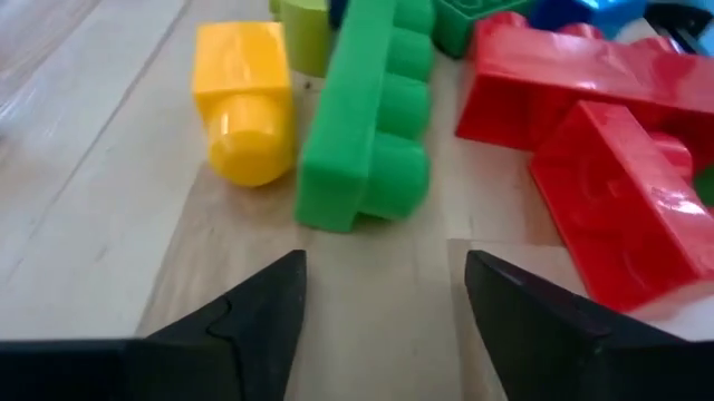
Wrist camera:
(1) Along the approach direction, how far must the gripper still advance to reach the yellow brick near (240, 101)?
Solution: 1.8 centimeters
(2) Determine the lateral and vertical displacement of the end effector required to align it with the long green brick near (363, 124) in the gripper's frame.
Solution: left 0.9 centimeters; up 4.2 centimeters
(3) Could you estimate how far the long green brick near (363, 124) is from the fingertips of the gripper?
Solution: 4.3 centimeters
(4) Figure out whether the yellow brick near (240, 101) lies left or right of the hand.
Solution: left
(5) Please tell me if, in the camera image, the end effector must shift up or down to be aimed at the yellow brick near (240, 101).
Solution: up
